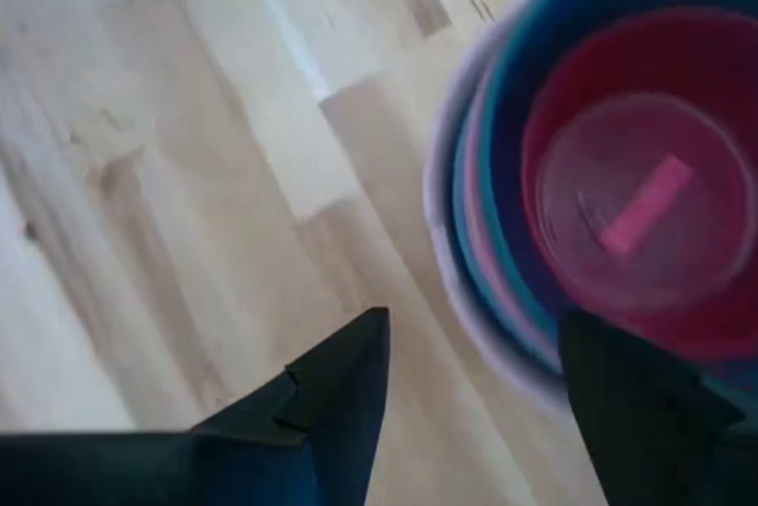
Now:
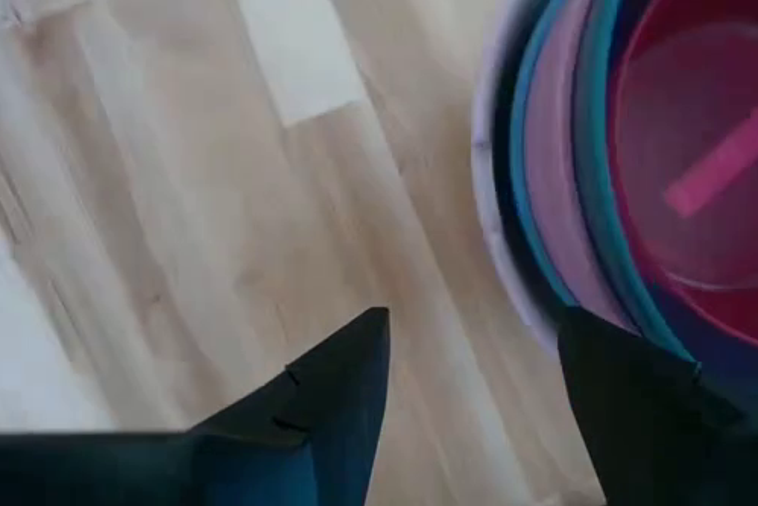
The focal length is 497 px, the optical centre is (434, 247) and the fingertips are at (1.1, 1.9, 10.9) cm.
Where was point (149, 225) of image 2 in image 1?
[198, 321]
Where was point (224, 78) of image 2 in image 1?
[247, 191]
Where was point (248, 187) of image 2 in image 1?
[276, 281]
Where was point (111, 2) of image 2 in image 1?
[161, 145]
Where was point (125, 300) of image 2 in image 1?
[182, 383]
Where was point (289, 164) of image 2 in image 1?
[305, 255]
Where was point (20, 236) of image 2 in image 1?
[100, 341]
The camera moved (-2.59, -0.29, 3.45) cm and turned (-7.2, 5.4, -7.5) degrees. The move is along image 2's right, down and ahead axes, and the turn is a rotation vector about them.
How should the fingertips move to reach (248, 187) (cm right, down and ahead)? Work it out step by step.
Match in image 1: (276, 281)
Lens distortion: small
Without the rotation = (276, 281) rotated by (7.2, -5.4, 7.5) degrees = (223, 194)
Disparity in x = 223 − 248 = -25 px
Pixels from centre = 223 − 434 = -211 px
Depth = (focal length × move right − pixels from centre × move ahead) ÷ disparity = (497 × (-2.59) − (-211) × 3.45) ÷ (-25) = (-1287.23 − (-727.95)) ÷ (-25) = -559.28 ÷ (-25) = 22.4 cm
Right of the camera = (x − centre x) × depth ÷ focal length = (248 − 434) × 22.4 ÷ 497 = -8.4 cm
Down from the camera = (y − centre y) × depth ÷ focal length = (187 − 247) × 22.4 ÷ 497 = -2.7 cm
From the fingertips = (right, down, depth) − fingertips = (-8.4, -2.7, 22.4) − (1.1, 1.9, 10.9) = (-9.5, -4.6, 11.5) cm
Between the fingers? no
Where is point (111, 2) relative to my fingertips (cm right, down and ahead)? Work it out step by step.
Match in image 1: (161, 145)
Lens distortion: small, but the parallax is too slight for a reliable depth
Depth ≈ 20.5 cm
Right of the camera ≈ -13.5 cm
Down from the camera ≈ -10.3 cm
From the fingertips = (right, down, depth) − fingertips = (-13.5, -10.3, 20.5) − (1.1, 1.9, 10.9) = (-14.6, -12.2, 9.6) cm
Between the fingers? no
